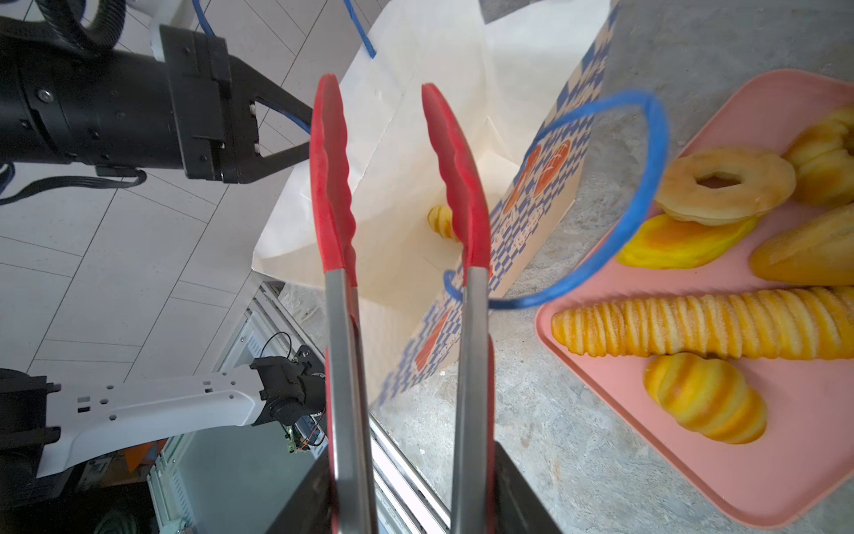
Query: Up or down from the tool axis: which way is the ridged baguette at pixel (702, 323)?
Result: Move down.
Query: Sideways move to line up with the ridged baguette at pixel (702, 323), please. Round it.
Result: Close to 29 centimeters to the right.
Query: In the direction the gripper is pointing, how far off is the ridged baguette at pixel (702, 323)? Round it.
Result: Around 19 centimeters to go.
